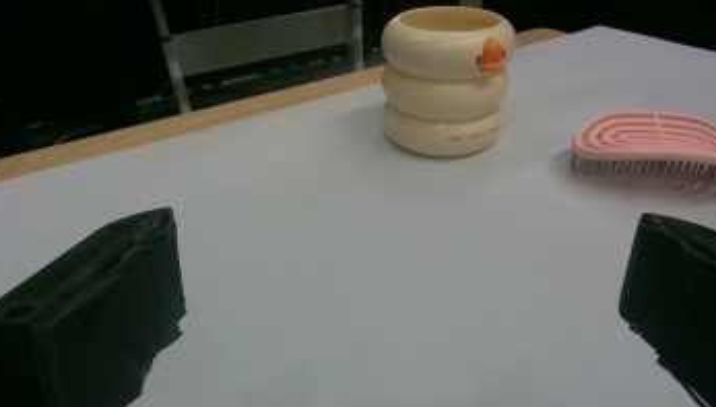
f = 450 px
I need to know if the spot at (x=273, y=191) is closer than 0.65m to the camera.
yep

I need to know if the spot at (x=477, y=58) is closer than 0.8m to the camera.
yep

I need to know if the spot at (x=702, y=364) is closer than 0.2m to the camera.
yep

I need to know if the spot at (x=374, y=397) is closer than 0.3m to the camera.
yep

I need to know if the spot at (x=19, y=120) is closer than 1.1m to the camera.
nope

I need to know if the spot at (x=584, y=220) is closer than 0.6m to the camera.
yep

